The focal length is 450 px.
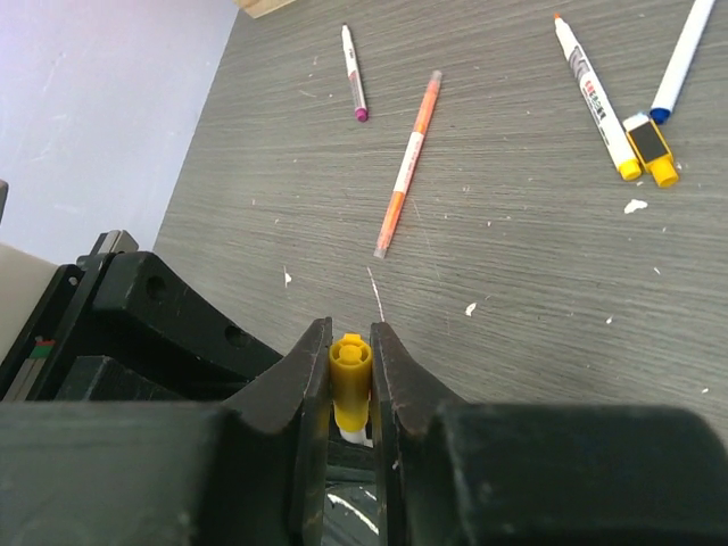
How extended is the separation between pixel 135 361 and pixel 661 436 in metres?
0.136

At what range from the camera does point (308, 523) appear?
0.077 metres

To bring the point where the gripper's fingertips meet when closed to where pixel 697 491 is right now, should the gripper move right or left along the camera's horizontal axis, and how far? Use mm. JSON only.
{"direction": "right", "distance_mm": 25}

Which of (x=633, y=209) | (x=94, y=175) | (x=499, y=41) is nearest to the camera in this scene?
(x=633, y=209)

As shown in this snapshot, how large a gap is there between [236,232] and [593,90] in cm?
36.5

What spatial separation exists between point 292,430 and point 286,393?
2.5 centimetres

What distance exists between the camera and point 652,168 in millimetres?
228

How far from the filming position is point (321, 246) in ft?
1.291

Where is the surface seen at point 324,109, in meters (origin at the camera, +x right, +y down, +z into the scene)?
(-0.033, -0.168, 0.444)

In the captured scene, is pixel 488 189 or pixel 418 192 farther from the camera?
pixel 418 192

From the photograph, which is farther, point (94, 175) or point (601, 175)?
point (94, 175)

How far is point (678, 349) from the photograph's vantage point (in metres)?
0.208

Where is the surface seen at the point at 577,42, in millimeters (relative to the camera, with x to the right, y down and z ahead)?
(137, -147, 275)

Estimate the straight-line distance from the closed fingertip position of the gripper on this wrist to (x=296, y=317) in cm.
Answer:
24.8

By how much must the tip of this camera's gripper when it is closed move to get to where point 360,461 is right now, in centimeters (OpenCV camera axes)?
(0.3, 4.7, 0.9)

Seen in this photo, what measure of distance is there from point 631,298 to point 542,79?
158 millimetres

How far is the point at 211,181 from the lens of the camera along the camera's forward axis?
567mm

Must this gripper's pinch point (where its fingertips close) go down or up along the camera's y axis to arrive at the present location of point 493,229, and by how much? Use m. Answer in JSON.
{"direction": "up", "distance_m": 0.049}

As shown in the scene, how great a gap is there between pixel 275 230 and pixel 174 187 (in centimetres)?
27.6

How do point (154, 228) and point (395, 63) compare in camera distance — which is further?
point (154, 228)

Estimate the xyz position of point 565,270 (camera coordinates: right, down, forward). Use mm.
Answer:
(117, -5, 251)

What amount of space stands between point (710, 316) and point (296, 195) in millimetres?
339

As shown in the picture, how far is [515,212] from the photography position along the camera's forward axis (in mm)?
280

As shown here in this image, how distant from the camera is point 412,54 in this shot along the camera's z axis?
0.382 m

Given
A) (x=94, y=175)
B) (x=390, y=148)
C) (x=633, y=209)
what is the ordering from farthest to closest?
1. (x=94, y=175)
2. (x=390, y=148)
3. (x=633, y=209)

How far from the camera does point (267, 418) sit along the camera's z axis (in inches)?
2.82

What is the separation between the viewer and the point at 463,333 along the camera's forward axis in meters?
0.282
